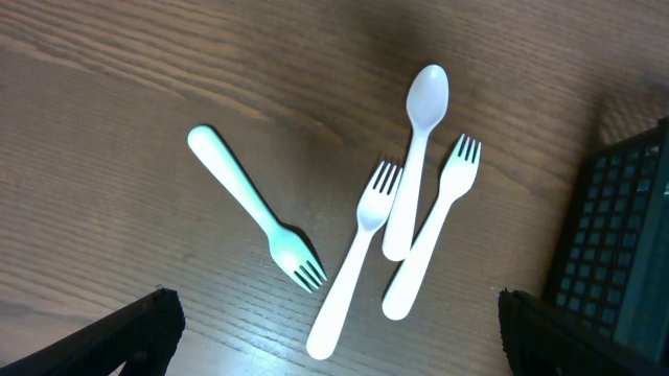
- I want to know how far the white spoon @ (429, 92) is from the camera.
- 271 millimeters
- In the gripper's camera frame: up or down to point at the white spoon?
- up
- Along the approach direction, how far must the gripper still advance to reach the black container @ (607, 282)?
- 95 millimeters
- For the next grasp on the white spoon, shift left or shift right?
- right
- My fingers vs the black container: how far apart, left to right?
- right 173 millimeters
